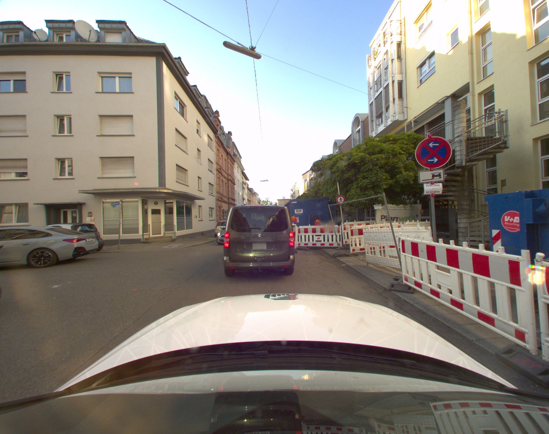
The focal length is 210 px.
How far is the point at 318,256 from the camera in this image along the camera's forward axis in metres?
8.14

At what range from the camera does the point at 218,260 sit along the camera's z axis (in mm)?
7384

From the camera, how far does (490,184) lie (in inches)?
370

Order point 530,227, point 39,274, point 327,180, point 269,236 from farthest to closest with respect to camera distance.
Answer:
point 327,180 > point 39,274 > point 269,236 > point 530,227

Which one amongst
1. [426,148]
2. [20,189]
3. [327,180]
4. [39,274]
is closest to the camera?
[426,148]

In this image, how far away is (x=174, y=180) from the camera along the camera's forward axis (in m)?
15.0

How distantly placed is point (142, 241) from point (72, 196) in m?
5.24

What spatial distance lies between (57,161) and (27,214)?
4054 mm

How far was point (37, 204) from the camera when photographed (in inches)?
491

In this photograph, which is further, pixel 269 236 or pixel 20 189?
pixel 20 189

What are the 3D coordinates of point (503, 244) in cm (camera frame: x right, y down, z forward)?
(378, 48, 344)

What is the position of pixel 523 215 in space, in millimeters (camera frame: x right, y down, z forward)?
(3559, 1, 2981)

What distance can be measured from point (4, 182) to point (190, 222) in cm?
1109

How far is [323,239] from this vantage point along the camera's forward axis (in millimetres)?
11427

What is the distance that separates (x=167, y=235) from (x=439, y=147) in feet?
52.0

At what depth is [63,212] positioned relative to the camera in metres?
13.7

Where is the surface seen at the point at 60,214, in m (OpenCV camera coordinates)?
(-14.38, -0.05, 13.58)

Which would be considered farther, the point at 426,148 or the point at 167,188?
the point at 167,188

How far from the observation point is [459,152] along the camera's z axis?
780 cm

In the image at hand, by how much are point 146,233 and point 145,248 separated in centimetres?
244

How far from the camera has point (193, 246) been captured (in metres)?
12.2

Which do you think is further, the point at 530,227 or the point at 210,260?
the point at 210,260

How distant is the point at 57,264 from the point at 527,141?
17877mm
